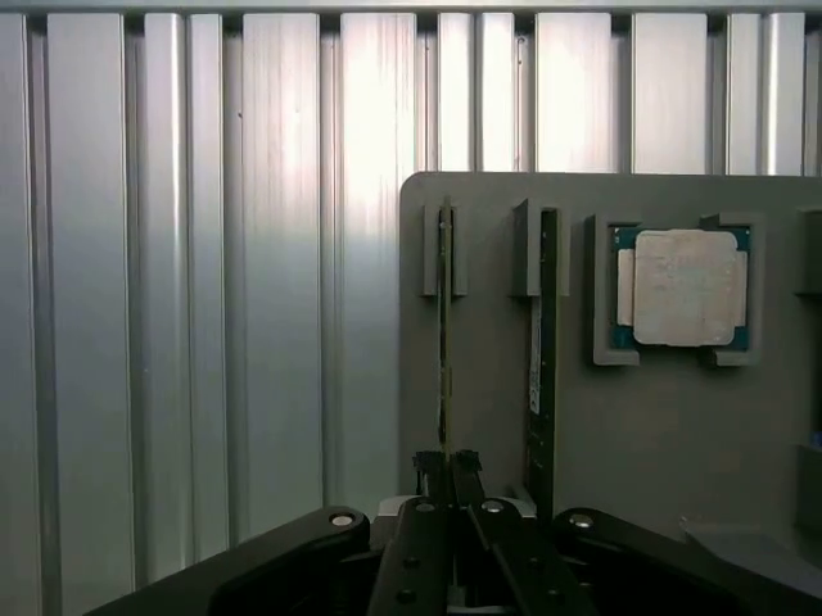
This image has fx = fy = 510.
1. Give me the width of the square silver processor chip, please. I need it in inches.
1.7 inches
2. Compute the depth of the grey holder in camera coordinates. I need it in inches.
7.9 inches
